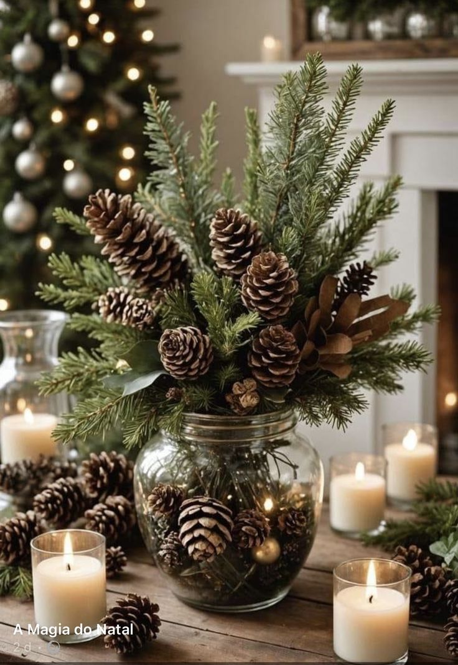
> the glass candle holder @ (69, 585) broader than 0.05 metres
yes
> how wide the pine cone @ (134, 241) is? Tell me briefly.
Approximately 0.06 metres.
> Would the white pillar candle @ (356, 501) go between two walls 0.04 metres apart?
no
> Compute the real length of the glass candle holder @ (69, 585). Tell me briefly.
0.11 metres, roughly.
